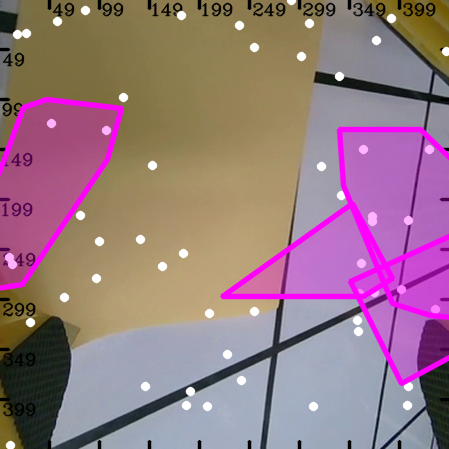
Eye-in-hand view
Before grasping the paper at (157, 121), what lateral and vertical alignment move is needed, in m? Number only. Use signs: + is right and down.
(-0.022, -0.031)

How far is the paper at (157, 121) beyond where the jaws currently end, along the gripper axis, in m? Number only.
0.041

